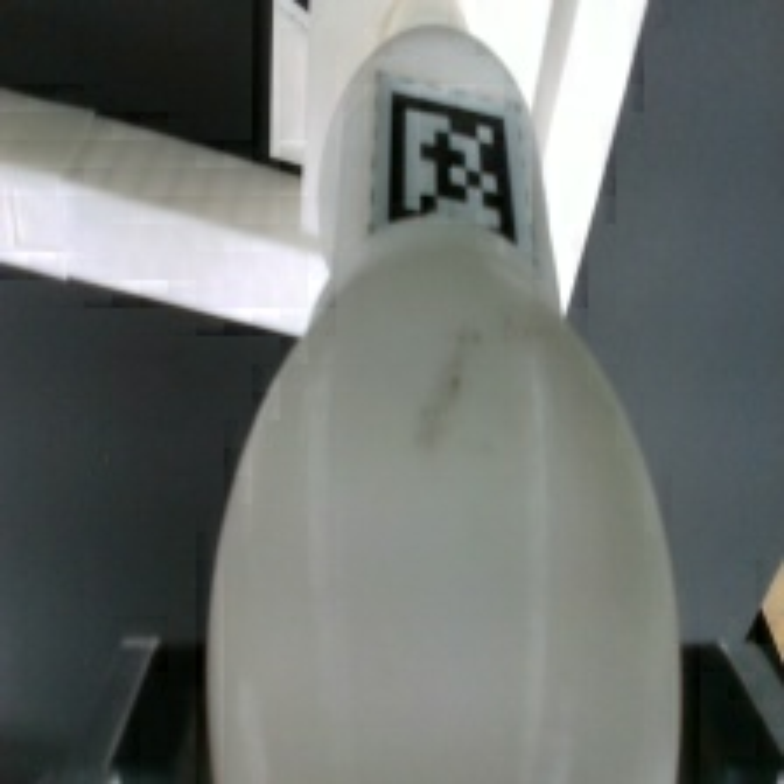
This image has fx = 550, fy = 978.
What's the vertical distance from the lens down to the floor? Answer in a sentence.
The camera is at 19.3 cm.
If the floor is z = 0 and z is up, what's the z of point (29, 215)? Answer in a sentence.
It's 2.6 cm up.
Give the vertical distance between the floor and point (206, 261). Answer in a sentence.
It's 2.6 cm up.
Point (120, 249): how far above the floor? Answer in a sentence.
It's 2.6 cm up.
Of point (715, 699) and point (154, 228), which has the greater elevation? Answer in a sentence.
It's point (715, 699).
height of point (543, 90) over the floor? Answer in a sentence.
Its height is 2.6 cm.
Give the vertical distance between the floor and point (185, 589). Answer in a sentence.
It's 0.0 cm up.
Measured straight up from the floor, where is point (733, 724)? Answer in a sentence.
It's 15.2 cm up.
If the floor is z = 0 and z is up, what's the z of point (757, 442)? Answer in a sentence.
Its height is 0.0 cm.
